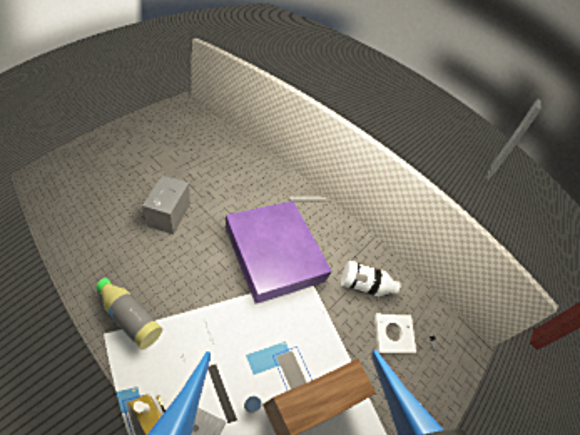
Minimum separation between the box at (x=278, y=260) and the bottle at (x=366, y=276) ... 1.3 inches
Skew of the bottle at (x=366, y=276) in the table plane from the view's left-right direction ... 13°
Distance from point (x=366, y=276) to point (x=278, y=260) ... 7.2 inches
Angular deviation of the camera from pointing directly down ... 41°
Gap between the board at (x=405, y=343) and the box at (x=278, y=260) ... 5.0 inches
